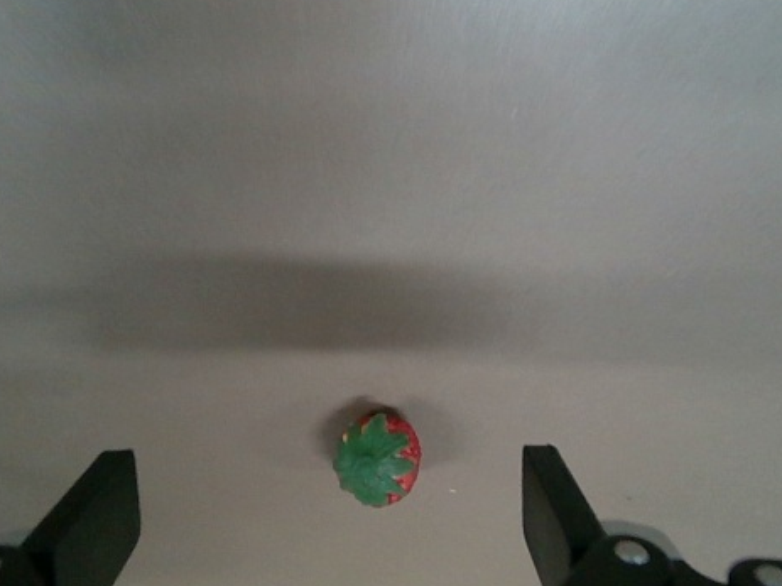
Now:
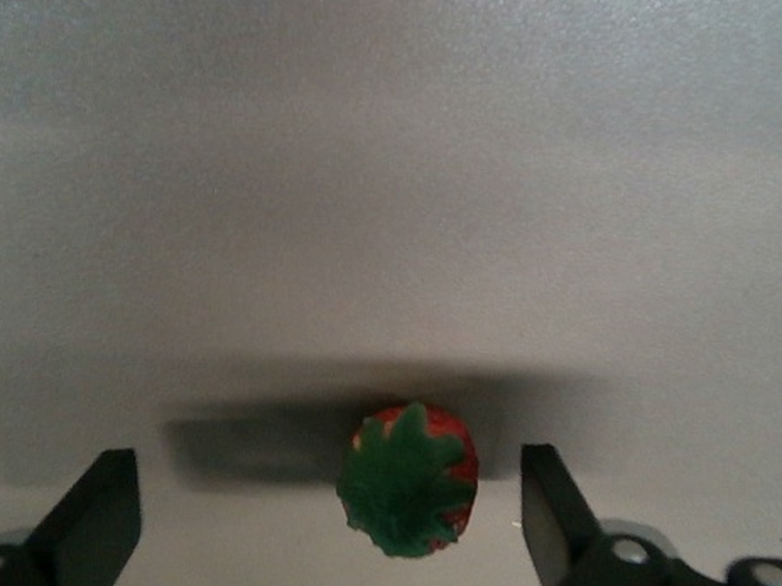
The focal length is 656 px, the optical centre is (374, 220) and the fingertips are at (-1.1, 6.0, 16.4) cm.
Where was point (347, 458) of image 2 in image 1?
[339, 446]
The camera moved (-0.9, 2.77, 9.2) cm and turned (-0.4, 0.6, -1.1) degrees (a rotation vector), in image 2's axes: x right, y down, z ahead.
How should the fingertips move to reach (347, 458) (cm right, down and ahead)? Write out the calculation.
In image 1: (339, 446)
Lens distortion: small, but the parallax is too slight for a reliable depth
Depth ~ 14.3 cm
Right of the camera = (x - centre x) * depth / focal length = (347 - 374) * 14.3 / 656 = -0.6 cm
Down from the camera = (y - centre y) * depth / focal length = (458 - 220) * 14.3 / 656 = 5.2 cm
From the fingertips = (right, down, depth) - fingertips = (-0.6, 5.2, 14.3) - (-1.1, 6.0, 16.4) = (0.5, -0.8, -2.1) cm
Between the fingers? yes
